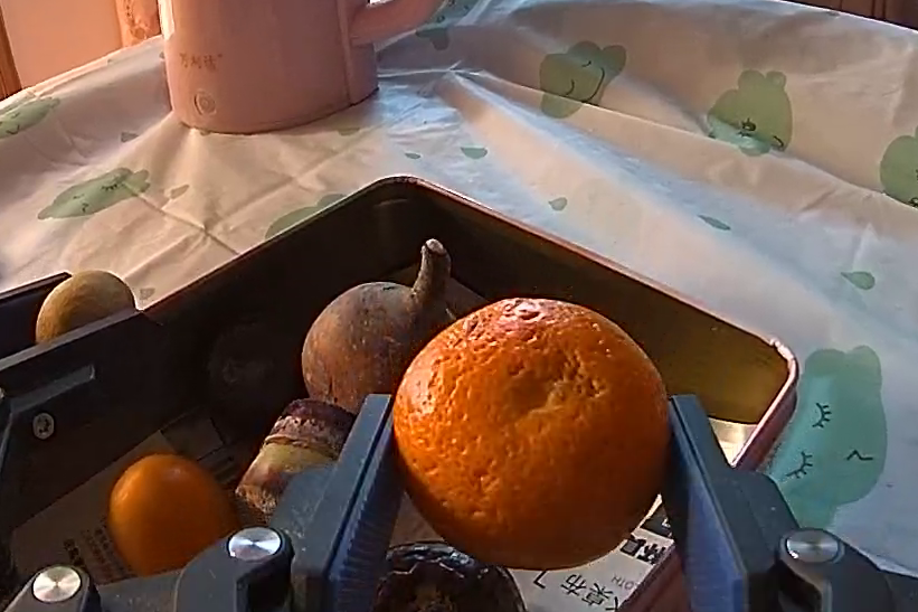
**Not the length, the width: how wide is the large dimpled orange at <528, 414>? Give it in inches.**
1.7 in

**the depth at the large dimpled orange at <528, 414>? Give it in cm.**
9.6 cm

